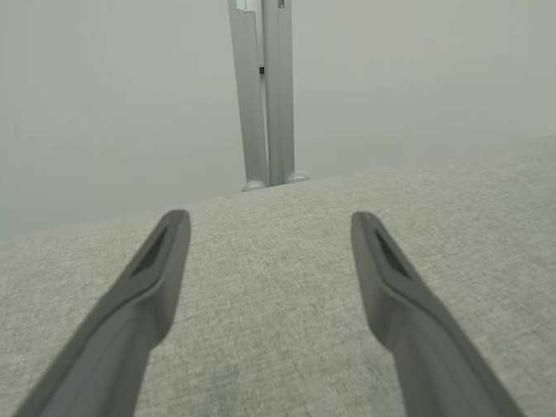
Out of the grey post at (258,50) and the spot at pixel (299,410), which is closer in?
The spot at pixel (299,410).

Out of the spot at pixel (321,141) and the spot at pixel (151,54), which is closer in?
The spot at pixel (151,54).

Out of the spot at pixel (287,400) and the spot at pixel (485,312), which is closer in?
The spot at pixel (287,400).

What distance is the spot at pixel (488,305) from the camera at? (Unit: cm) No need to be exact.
15 cm.

